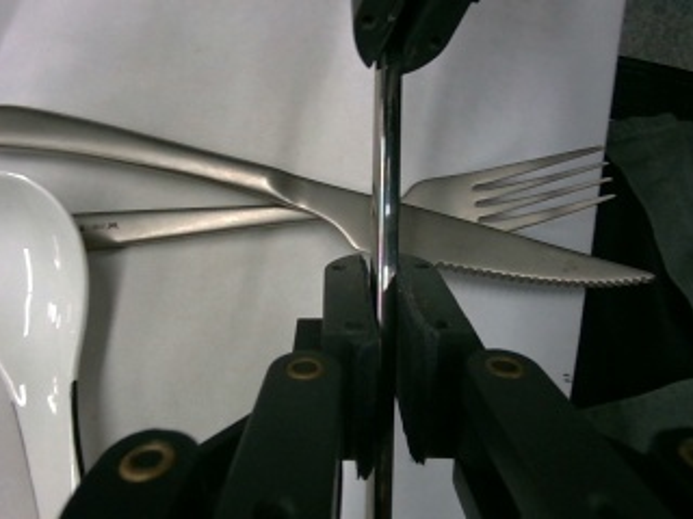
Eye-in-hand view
Measure how far the fork at (527, 184) and the spot at pixel (20, 126) are from each other. Reply in plain English. The spot at pixel (20, 126) lies at a distance from the fork at (527, 184) of about 6.9in.
Straight-line distance, the white ceramic spoon at (9, 269) to the spot at pixel (477, 74)? Reply in plain English. The vector from the white ceramic spoon at (9, 269) to the spot at pixel (477, 74) has a length of 7.0in.
distance camera the white ceramic spoon at (9, 269)
Reply in plain English. Measured from the camera, the white ceramic spoon at (9, 269) is 5.9in away.
Depth reading at the fork at (527, 184)? Reply in plain English. The camera sees the fork at (527, 184) at a depth of 6.6in.
what's the real distance the serrated knife at (486, 247) to the thin shiny metal rod at (384, 163)
Reply in plain English. A straight line from the serrated knife at (486, 247) to the thin shiny metal rod at (384, 163) would be 2.7in long.
depth from camera for the serrated knife at (486, 247)
Reply in plain English. Seen from the camera, the serrated knife at (486, 247) lies at a depth of 5.9in.
Identify whichever of the spot at pixel (477, 74) and the thin shiny metal rod at (384, 163) lies farther from the camera. Reply in plain English. For the spot at pixel (477, 74) versus the thin shiny metal rod at (384, 163), the deeper object is the spot at pixel (477, 74).
